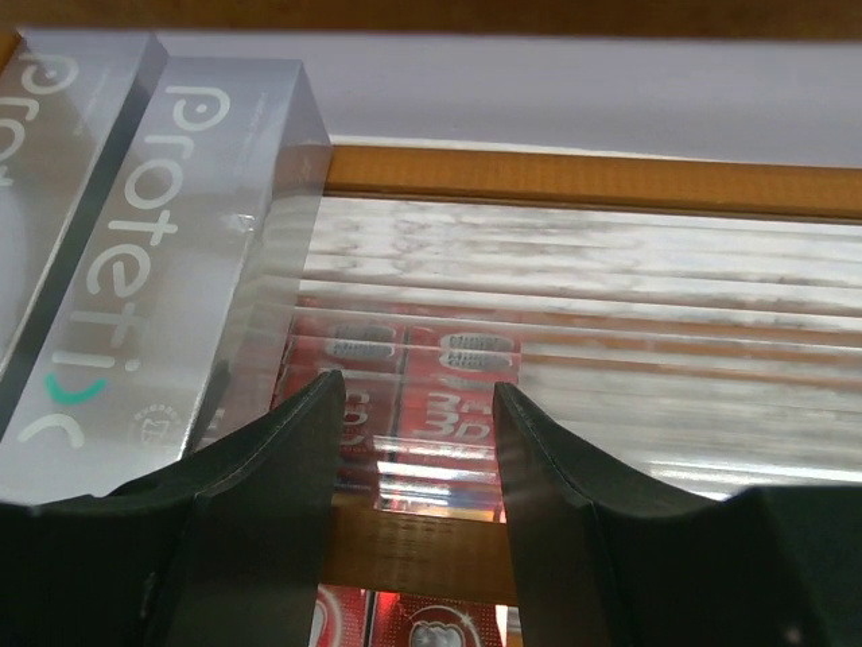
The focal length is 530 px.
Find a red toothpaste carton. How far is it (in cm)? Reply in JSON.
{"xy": [408, 620], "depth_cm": 21.5}
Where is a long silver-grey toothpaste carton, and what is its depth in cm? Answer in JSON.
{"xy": [181, 295], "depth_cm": 12.9}
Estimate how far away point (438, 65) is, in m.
0.324
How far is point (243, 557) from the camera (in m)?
0.079
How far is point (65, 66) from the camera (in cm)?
15.9
